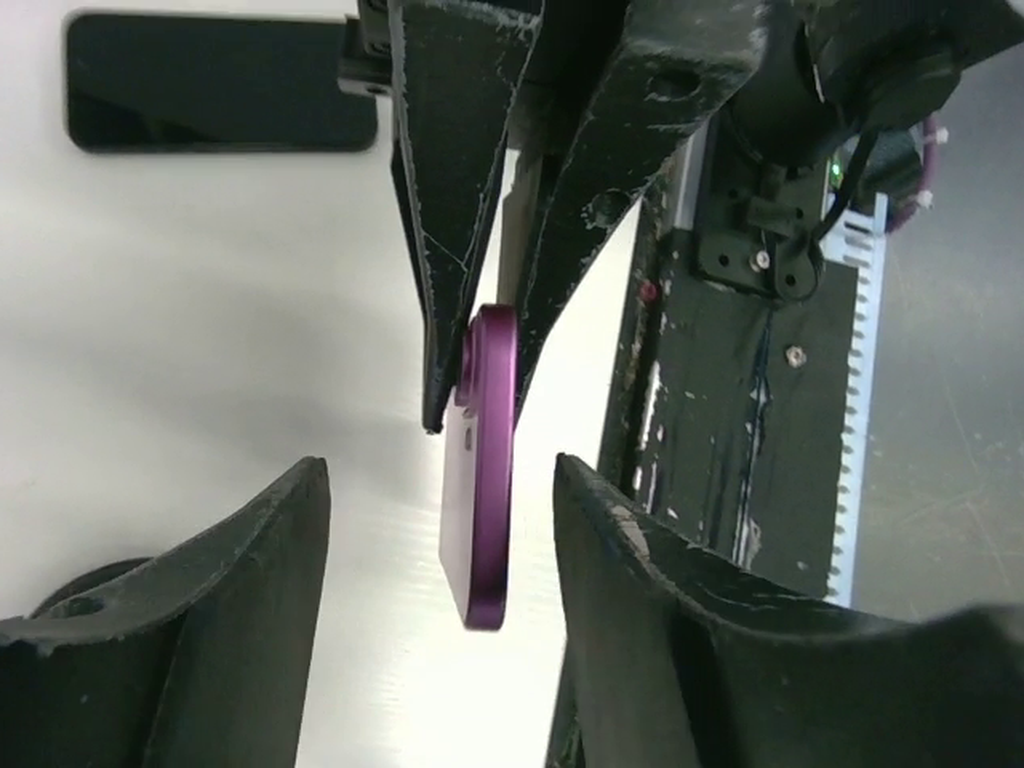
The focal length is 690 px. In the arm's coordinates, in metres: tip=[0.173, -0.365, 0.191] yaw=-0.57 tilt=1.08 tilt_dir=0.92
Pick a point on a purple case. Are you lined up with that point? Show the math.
Purple case: at (479, 464)
Where the gripper would land if lowered straight down: (387, 500)
Gap right in the image ≈ 0.007 m
Gap up in the image ≈ 0.001 m
Image right, in the arm's axes = (cos(yaw), sin(yaw)) = (cos(-0.57), sin(-0.57)) = (0.842, -0.540)
Image up, in the arm's axes = (-sin(yaw), cos(yaw)) = (0.540, 0.842)
Move = gap right · image right + gap up · image up = 0.007 · (0.842, -0.540) + 0.001 · (0.540, 0.842) = (0.006, -0.003) m
Target = tip + move = (0.173, -0.365) + (0.006, -0.003) = (0.179, -0.368) m
Distance to move = √(0.006² + (-0.003)²) = 0.007 m
Lined up (within 0.02 m)? 0.007 < 0.02, so yes
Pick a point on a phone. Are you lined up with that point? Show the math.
Phone: at (186, 84)
Where the gripper would land if lowered straight down: (387, 500)
Gap right in the image ≈ -0.101 m
Gap up in the image ≈ 0.200 m
Image right, in the arm's axes = (cos(yaw), sin(yaw)) = (cos(-0.57), sin(-0.57)) = (0.842, -0.540)
Image up, in the arm's axes = (-sin(yaw), cos(yaw)) = (0.540, 0.842)
Move = gap right · image right + gap up · image up = -0.101 · (0.842, -0.540) + 0.200 · (0.540, 0.842) = (0.023, 0.223) m
Target = tip + move = (0.173, -0.365) + (0.023, 0.223) = (0.196, -0.142) m
Distance to move = √(0.023² + 0.223²) = 0.224 m
Lined up (within 0.02 m)? 0.224 ≥ 0.02, so no
